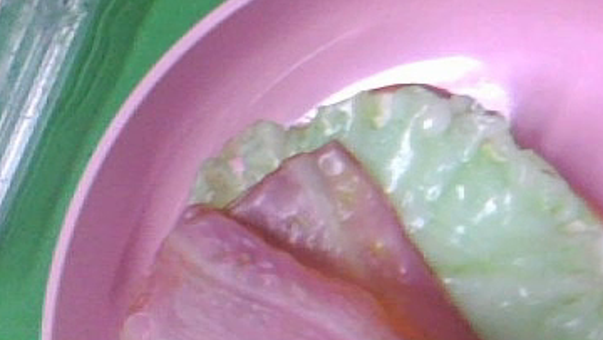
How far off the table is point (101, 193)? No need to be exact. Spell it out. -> Twenty-five millimetres.
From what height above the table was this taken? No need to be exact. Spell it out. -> Two hundred seventeen millimetres.
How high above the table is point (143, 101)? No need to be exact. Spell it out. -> Twenty-eight millimetres.
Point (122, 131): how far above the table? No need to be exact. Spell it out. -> Twenty-eight millimetres.
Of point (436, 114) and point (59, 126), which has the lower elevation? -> Point (59, 126).
